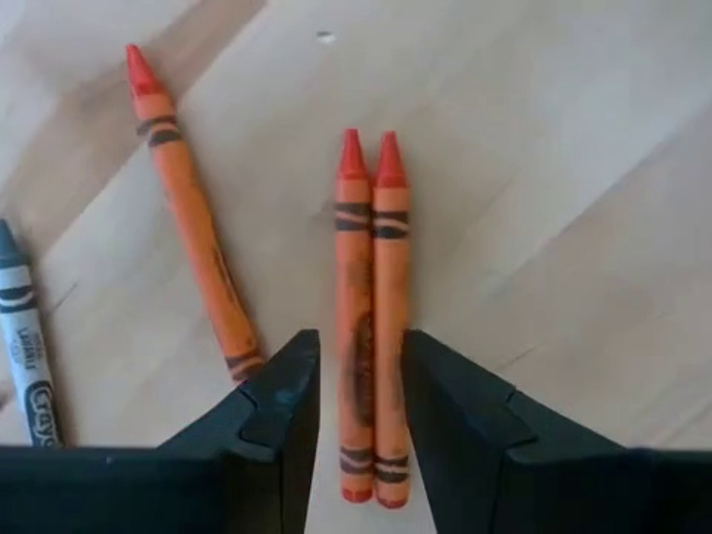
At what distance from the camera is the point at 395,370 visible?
116 millimetres

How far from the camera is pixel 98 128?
11.6 cm

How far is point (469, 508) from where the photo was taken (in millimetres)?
71

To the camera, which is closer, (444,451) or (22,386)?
(444,451)

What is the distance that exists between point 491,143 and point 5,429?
15.3 cm

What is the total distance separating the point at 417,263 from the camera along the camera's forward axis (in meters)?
0.117

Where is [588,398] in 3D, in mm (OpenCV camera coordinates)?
(56, 32, 120)

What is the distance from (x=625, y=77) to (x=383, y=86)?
53mm

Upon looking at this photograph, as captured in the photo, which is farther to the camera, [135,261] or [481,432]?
[135,261]

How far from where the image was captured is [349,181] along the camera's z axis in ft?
0.361

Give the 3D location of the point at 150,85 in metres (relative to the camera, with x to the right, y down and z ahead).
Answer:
(-0.048, -0.043, 0.110)

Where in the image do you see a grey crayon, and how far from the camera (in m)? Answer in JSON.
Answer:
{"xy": [25, 334], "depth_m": 0.120}

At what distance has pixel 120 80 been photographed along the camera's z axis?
11.4 cm

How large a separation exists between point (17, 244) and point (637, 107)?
155 mm

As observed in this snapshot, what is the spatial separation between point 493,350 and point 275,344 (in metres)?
0.054

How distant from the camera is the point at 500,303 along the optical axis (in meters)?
0.118

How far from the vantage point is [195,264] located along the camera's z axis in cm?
11.6

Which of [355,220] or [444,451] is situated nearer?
[444,451]
